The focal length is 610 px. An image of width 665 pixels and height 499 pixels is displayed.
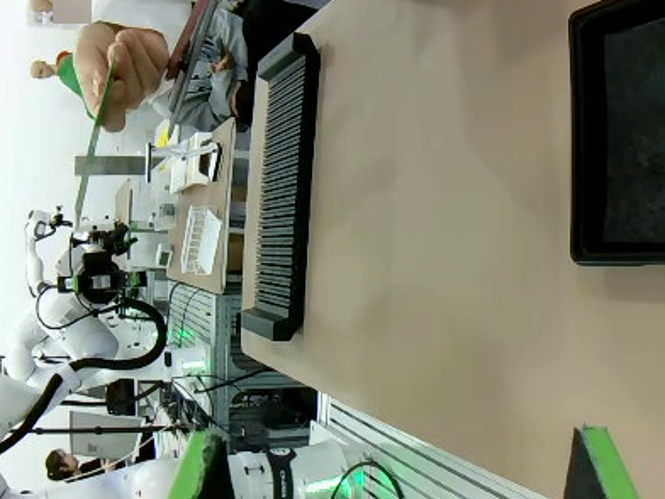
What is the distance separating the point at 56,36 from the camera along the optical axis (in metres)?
4.764

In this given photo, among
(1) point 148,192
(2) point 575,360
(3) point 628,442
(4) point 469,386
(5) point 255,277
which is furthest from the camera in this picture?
(1) point 148,192

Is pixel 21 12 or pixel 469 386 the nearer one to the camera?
pixel 469 386

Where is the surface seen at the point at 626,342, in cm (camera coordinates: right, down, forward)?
(20.5, 6.4, 38.8)

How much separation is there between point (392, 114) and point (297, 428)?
2.117 m

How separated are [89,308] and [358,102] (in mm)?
634

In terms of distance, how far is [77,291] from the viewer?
0.981 m

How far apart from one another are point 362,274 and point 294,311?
7.62 inches

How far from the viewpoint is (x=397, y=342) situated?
67.5 cm

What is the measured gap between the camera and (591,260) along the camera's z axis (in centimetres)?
38.9

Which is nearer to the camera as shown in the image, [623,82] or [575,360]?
[623,82]

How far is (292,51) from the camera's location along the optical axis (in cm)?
93.6

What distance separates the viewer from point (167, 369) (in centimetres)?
208.0

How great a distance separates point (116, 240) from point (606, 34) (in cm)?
209.4

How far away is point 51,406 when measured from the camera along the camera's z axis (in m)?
1.045

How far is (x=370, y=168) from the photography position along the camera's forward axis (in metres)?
0.760

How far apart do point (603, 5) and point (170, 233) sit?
2.643 meters

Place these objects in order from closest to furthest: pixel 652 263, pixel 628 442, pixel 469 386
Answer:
pixel 652 263 → pixel 628 442 → pixel 469 386

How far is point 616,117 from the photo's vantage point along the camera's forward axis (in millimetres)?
393

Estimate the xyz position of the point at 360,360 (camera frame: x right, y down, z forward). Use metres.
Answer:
(0.034, 0.139, 0.755)

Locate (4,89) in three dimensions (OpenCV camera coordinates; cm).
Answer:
(-282.0, -137.3, 457.8)

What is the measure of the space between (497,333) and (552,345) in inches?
2.69
